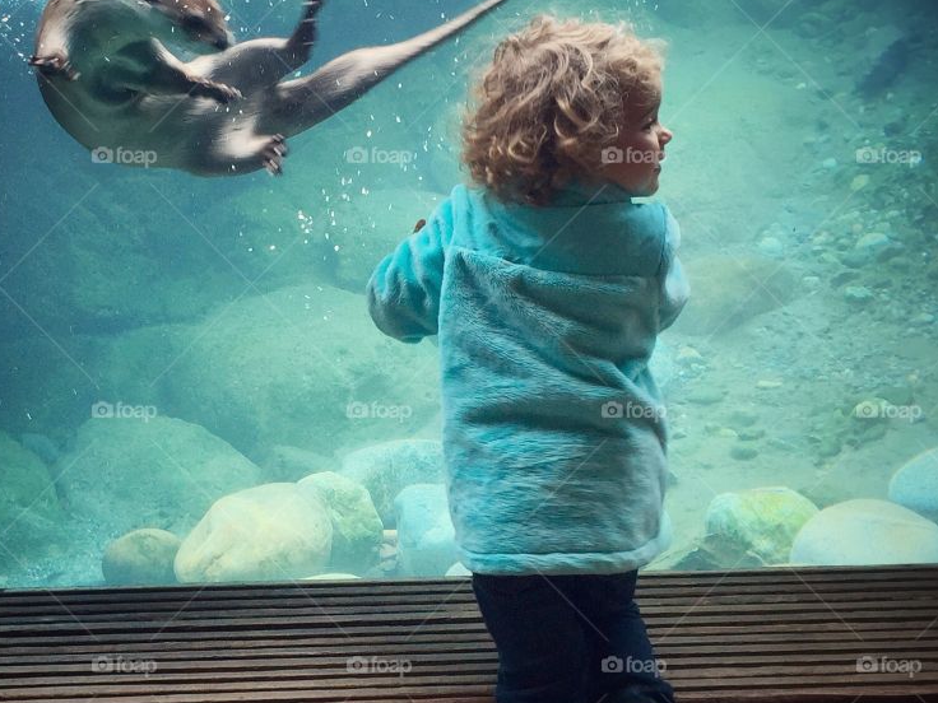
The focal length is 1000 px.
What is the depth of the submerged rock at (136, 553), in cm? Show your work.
Edges: (102, 556), (176, 556)
True size ~ 33.7 cm
Apparent size = 176 - 102 = 74 px
Distance from the camera = focal length * true size / apparent size = 1000 * 33.7 / 74 = 455.4 cm
